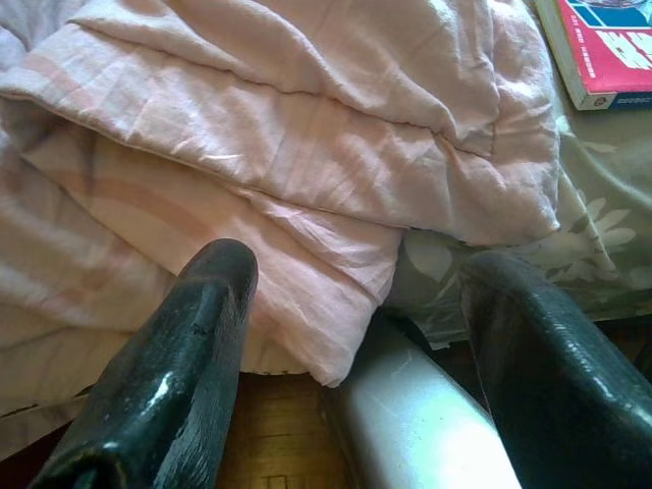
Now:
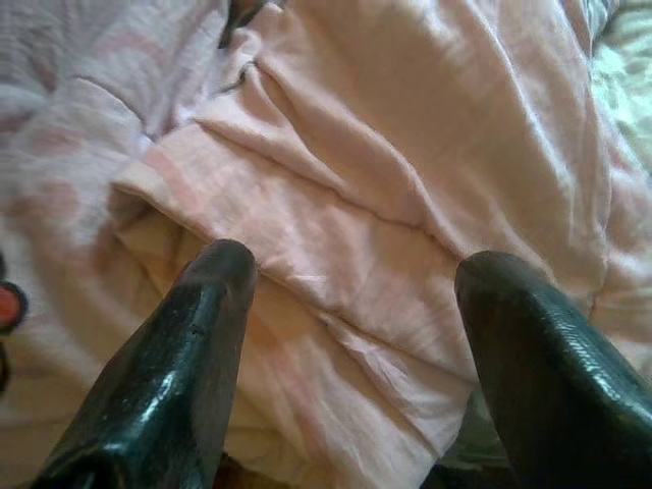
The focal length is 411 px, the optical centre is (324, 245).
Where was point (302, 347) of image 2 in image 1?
[231, 228]
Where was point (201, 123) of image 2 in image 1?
[79, 24]
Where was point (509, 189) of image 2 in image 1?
[396, 35]
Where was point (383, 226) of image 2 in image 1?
[286, 99]
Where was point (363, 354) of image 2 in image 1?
[287, 218]
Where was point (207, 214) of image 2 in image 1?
[104, 110]
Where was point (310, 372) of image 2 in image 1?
hidden
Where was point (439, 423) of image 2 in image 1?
[372, 270]
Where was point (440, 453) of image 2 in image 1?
[378, 297]
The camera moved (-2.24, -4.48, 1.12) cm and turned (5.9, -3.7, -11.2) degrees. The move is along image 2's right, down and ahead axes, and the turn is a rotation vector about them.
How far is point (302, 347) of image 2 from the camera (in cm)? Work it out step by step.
In image 1: (231, 228)
Lens distortion: small
With the camera's turn undone = (231, 228) rotated by (-5.9, 3.7, 11.2) degrees = (259, 255)
Parallax in y = 255 - 347 = -92 px
Pixels from centre = 255 - 245 = 10 px
Depth = (focal length · move down - pixels from centre · move ahead) / parallax = (411 · (-4.48) - 10 · 1.12) / (-92) = (-1841.28 - 11.2) / (-92) = -1852.48 / (-92) = 20.1 cm
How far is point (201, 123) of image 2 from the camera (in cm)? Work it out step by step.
In image 1: (79, 24)
Lens distortion: small
With the camera's turn undone = (79, 24) rotated by (-5.9, 3.7, 11.2) degrees = (164, 45)
Parallax in y = 45 - 123 = -78 px
Pixels from centre = 45 - 245 = -200 px
Depth = (focal length · move down - pixels from centre · move ahead) / parallax = (411 · (-4.48) - (-200) · 1.12) / (-78) = (-1841.28 - (-224)) / (-78) = -1617.28 / (-78) = 20.7 cm
